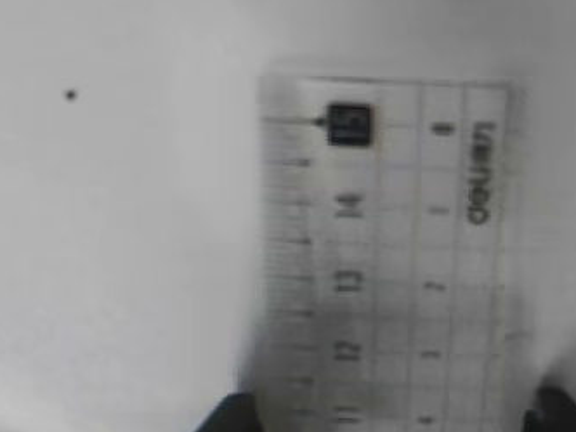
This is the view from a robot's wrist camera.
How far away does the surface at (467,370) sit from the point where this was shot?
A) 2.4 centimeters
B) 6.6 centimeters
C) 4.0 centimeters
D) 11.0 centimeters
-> D) 11.0 centimeters
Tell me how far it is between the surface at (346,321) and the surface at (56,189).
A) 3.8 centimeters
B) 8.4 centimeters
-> A) 3.8 centimeters
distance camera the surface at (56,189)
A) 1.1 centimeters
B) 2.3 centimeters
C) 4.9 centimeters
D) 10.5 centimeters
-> D) 10.5 centimeters
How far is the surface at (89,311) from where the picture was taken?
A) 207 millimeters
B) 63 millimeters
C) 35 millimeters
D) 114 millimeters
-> D) 114 millimeters
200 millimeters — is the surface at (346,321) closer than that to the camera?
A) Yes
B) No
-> A) Yes
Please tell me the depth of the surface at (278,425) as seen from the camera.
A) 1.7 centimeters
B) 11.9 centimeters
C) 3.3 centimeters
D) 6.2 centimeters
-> B) 11.9 centimeters
